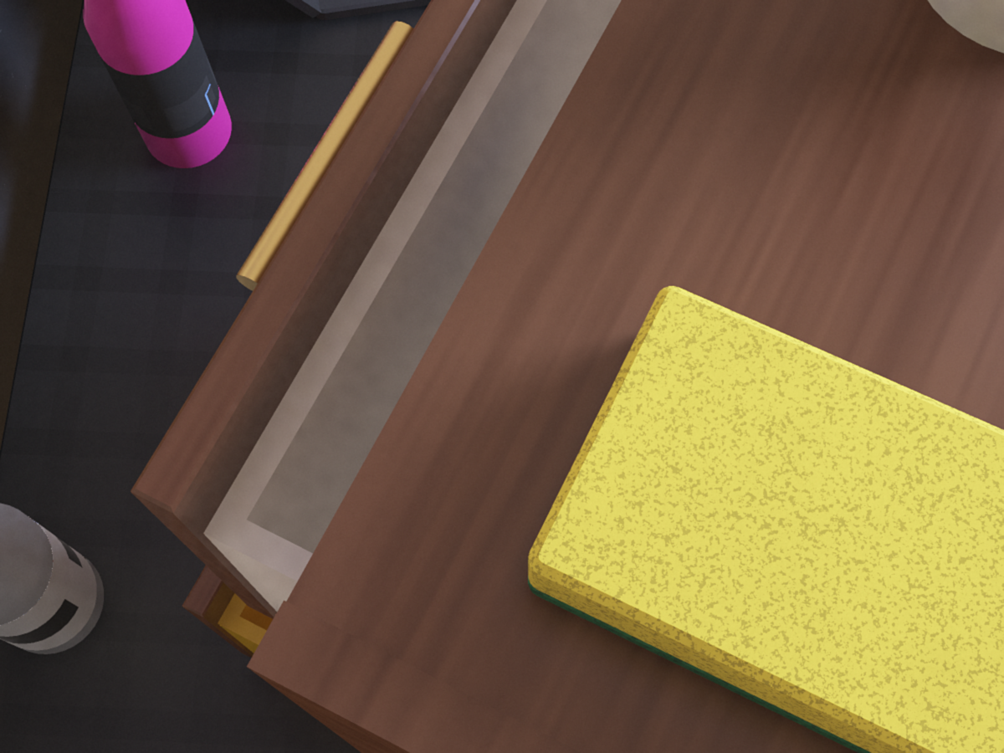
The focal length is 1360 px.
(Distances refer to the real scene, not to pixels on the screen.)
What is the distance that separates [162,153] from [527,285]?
64.7 cm

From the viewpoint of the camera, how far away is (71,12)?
1050 mm

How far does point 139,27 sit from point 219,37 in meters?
0.181

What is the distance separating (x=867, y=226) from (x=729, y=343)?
61 millimetres

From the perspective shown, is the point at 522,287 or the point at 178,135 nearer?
the point at 522,287

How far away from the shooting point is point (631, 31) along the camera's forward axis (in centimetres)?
34.4

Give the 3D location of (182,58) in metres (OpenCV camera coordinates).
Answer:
(-0.193, -0.192, 0.823)

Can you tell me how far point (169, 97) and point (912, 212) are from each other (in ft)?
2.021

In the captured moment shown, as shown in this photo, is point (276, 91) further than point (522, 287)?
Yes

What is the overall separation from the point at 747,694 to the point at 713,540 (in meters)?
0.036

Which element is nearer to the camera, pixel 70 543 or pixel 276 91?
pixel 70 543

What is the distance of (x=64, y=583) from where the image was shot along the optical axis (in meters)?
0.754

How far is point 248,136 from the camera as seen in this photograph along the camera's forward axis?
93.3 centimetres

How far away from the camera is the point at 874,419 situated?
0.280 metres

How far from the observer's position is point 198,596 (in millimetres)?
656

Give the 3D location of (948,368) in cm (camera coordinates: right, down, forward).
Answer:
(10.2, -0.2, 31.2)

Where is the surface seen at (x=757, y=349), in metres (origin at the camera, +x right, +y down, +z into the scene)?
(0.054, -0.006, 0.286)

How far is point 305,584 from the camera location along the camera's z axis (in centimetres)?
29.7

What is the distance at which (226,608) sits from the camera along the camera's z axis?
2.239 ft

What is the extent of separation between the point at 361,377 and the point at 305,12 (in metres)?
0.619

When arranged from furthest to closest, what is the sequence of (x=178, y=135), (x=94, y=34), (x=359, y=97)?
(x=178, y=135)
(x=94, y=34)
(x=359, y=97)

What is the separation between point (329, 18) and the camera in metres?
0.961

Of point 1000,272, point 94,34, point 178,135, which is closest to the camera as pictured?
point 1000,272
